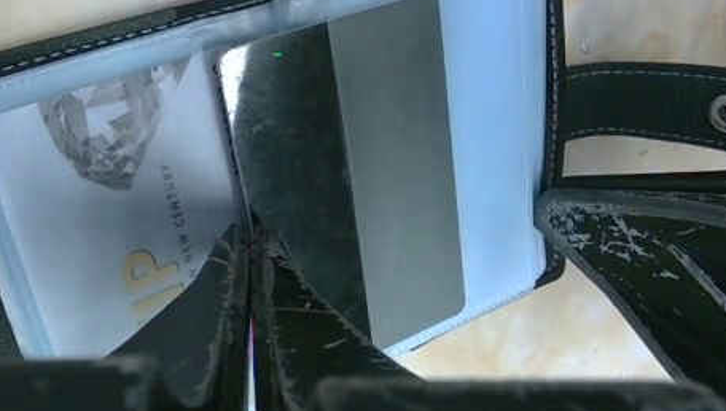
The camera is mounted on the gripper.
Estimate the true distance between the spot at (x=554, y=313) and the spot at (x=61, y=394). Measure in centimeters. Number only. 21.0
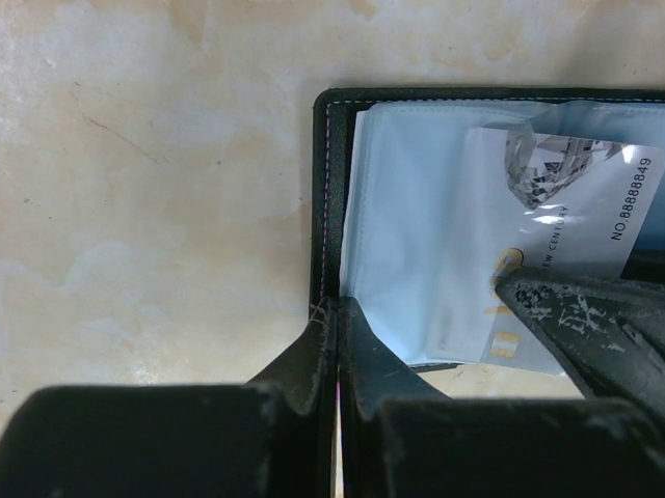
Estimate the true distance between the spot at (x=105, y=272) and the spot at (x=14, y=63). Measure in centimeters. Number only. 5.8
